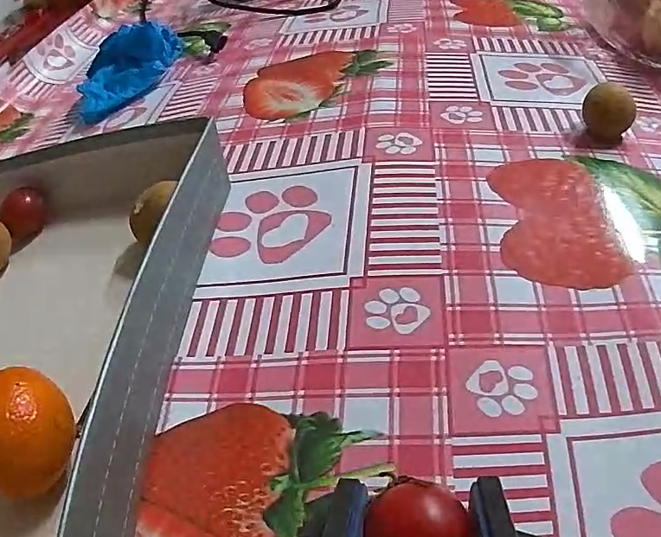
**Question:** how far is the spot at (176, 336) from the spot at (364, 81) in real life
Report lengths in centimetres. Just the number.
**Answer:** 18.0

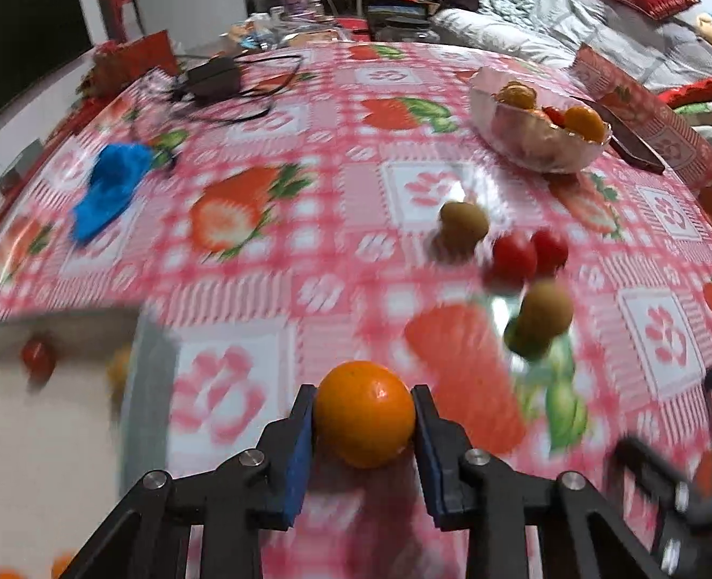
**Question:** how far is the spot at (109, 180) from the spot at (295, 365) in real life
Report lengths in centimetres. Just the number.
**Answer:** 24.7

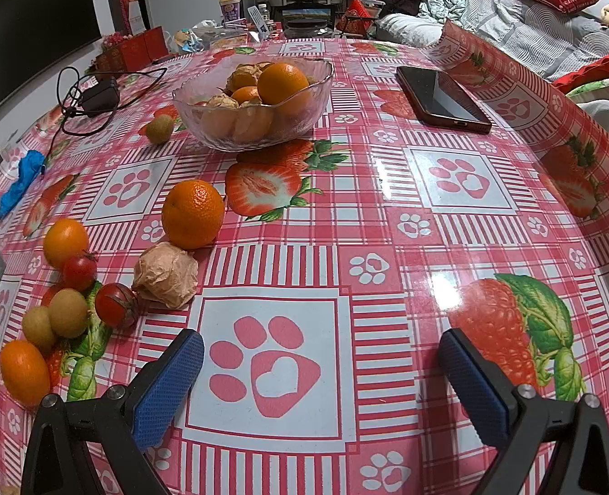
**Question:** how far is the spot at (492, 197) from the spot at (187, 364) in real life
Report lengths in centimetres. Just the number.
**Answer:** 20.4

